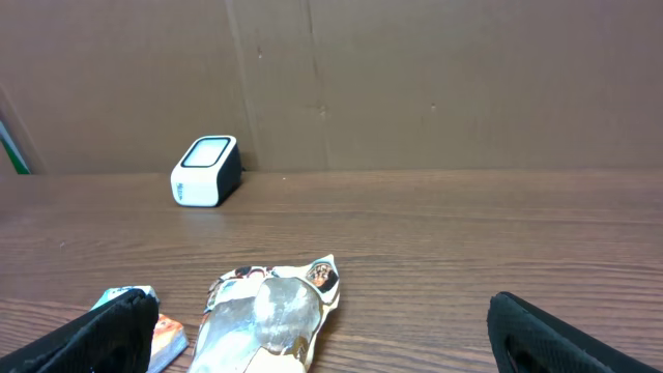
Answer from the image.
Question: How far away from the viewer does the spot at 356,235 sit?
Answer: about 445 mm

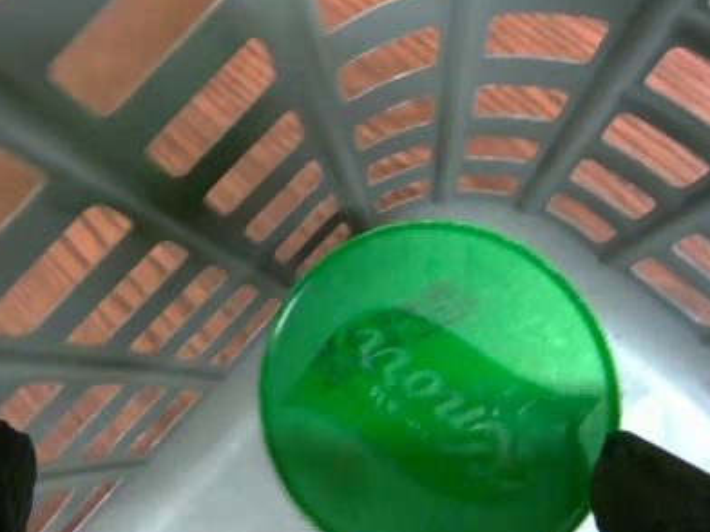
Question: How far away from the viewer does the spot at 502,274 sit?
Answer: about 112 mm

